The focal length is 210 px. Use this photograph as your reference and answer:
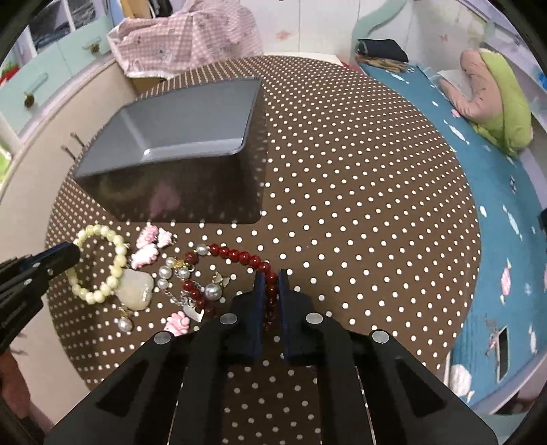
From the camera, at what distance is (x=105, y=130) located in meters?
0.134

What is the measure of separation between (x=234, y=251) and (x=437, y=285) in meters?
0.156

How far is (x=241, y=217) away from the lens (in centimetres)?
14.7

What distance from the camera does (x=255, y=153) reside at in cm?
12.3

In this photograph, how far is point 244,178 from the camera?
0.112 m

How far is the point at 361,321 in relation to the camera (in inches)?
4.59

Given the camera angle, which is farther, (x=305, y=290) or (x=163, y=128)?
(x=163, y=128)

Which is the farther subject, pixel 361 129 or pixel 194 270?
pixel 361 129

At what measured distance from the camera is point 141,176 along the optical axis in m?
0.107

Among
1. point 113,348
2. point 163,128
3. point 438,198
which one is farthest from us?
point 163,128

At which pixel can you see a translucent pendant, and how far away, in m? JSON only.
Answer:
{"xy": [135, 289], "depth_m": 0.126}

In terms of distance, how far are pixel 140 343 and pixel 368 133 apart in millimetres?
285

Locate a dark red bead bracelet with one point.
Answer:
(239,257)

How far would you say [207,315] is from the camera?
12.6cm

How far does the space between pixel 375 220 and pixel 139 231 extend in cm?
19.5

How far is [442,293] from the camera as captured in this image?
115mm

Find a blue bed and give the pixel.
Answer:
(495, 205)

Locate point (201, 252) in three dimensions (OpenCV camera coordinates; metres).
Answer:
(-0.049, 0.018, 0.145)

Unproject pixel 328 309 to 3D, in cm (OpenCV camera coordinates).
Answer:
(3.7, 5.2, 12.3)

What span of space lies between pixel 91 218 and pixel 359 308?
0.267 metres
